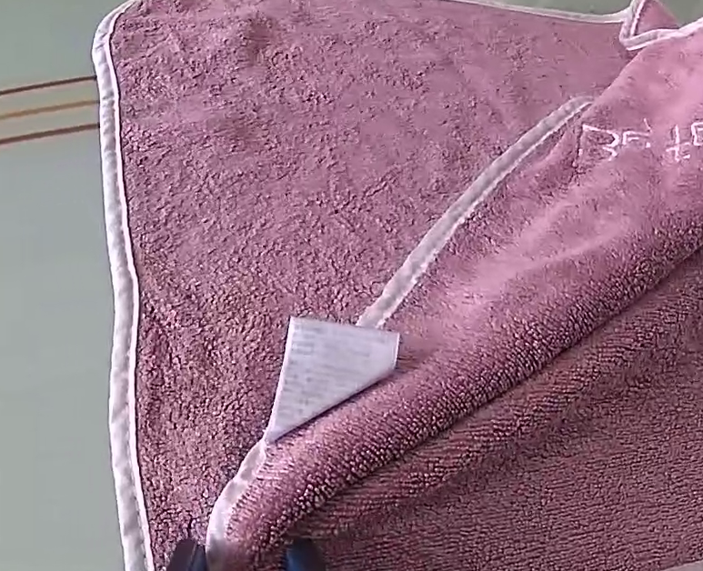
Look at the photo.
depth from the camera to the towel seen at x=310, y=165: 11 in
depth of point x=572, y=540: 7 in
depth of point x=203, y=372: 8 in
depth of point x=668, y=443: 8 in
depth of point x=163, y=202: 10 in
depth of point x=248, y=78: 12 in
